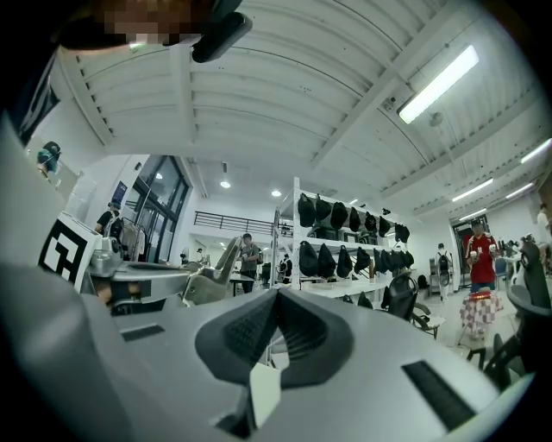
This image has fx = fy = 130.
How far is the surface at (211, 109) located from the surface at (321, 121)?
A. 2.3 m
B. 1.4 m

B

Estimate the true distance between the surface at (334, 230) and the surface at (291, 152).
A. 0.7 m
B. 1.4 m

B

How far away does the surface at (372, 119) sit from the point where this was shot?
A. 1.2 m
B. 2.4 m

A

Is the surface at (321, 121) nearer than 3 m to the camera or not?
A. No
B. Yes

B

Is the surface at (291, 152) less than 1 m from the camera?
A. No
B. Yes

A

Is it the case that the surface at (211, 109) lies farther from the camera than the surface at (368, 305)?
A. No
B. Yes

B

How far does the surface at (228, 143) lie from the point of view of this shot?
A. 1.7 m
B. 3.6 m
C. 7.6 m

A

